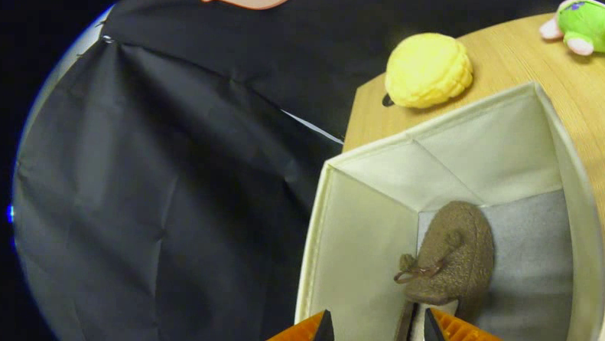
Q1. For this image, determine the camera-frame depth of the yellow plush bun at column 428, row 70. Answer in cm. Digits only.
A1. 30.4

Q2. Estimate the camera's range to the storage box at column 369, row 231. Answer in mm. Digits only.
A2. 232

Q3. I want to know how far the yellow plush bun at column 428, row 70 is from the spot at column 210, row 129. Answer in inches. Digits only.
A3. 27.3

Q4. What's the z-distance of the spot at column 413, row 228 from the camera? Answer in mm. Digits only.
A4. 263

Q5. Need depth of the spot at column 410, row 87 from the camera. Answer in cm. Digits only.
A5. 33.1

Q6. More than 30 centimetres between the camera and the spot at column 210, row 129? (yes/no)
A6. Yes

